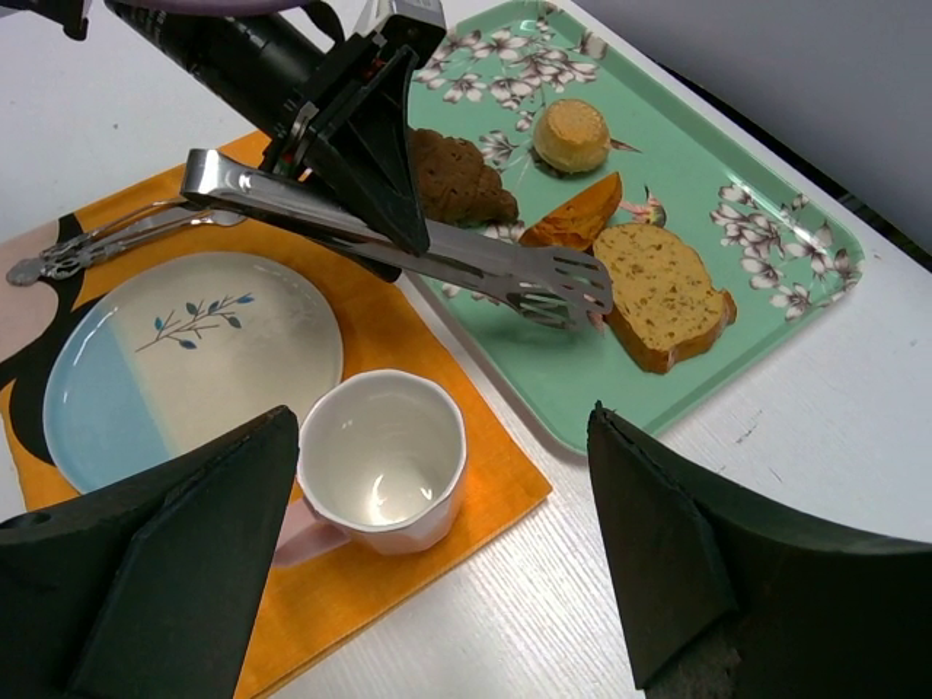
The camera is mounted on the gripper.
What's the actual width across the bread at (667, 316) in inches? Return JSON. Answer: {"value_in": 4.7}
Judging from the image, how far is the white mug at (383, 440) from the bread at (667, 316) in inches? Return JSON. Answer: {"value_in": 8.8}
